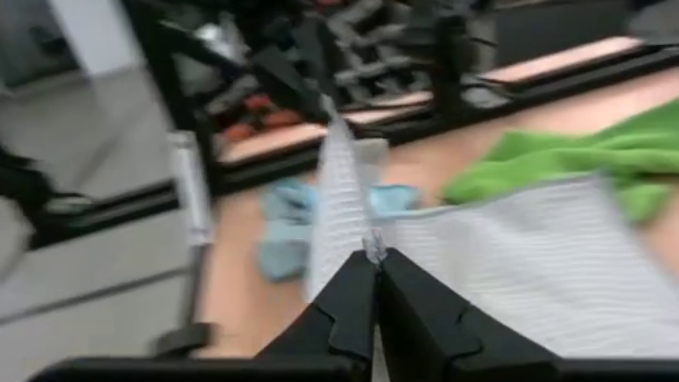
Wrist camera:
Prompt: In this picture, how far from the camera is the towel at (x=561, y=257)?
Response: It's about 33.9 cm away.

Prompt: Which one is more distant from the lens: the spot at (x=464, y=248) or the spot at (x=606, y=0)?
Response: The spot at (x=606, y=0).

Prompt: Quick one: depth of the spot at (x=308, y=235)?
Response: Close to 41.8 cm.

Prompt: Where along the depth axis is the spot at (x=71, y=59), counting from the camera?
Response: Depth: 496.2 cm.

Prompt: does the spot at (x=467, y=216) sit further than 80 cm away from the lens
Response: No.

